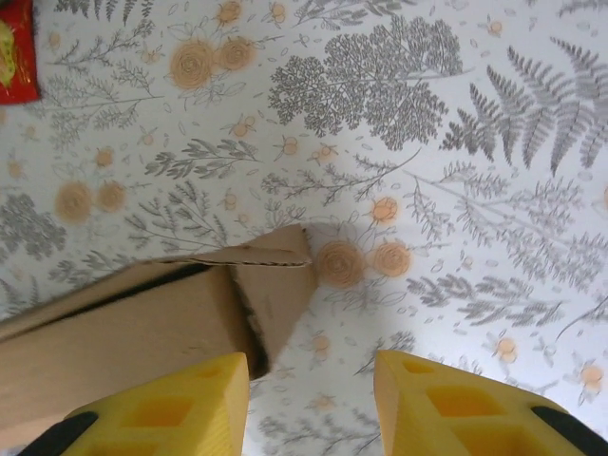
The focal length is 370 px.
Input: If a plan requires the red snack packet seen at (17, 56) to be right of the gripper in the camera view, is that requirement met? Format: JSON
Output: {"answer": "no"}
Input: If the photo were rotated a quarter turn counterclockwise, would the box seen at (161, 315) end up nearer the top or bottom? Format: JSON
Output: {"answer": "bottom"}
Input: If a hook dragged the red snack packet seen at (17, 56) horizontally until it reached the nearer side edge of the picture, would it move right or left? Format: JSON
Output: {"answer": "left"}
